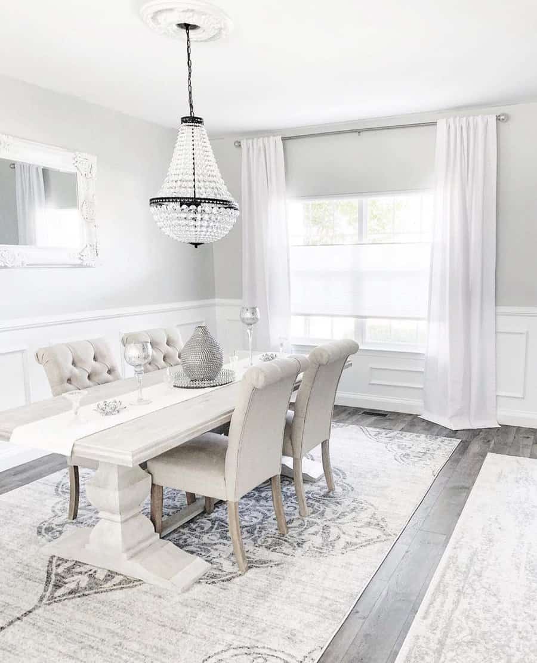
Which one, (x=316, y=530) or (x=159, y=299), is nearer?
(x=316, y=530)

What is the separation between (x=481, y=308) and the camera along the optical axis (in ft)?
15.2

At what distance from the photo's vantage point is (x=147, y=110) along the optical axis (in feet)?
15.2

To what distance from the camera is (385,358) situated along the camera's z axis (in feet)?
17.1

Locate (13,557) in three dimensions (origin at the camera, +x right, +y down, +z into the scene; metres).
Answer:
(-1.19, 1.06, 2.68)

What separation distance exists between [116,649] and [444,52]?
344 centimetres

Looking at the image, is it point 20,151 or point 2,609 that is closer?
point 2,609

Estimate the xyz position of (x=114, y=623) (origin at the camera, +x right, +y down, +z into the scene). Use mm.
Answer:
(-587, 1111, 2184)

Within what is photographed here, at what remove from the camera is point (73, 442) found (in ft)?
7.02

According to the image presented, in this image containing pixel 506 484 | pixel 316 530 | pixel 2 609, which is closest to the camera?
pixel 2 609

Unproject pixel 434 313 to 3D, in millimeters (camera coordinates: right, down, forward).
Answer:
(1379, -151, 4762)

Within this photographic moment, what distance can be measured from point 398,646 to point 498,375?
124 inches

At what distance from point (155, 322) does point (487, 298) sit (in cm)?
286

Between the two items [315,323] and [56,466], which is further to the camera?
[315,323]

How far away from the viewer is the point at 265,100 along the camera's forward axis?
4328 millimetres

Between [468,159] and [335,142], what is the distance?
1.20m

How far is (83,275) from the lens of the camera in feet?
14.6

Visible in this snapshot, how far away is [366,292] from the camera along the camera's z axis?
17.0 feet

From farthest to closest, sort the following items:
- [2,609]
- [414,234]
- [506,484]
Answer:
[414,234] > [506,484] > [2,609]

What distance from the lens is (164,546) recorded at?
8.72 ft

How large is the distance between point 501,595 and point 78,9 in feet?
10.6

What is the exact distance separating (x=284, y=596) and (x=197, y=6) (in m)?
2.65

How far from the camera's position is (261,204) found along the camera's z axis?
17.7 ft
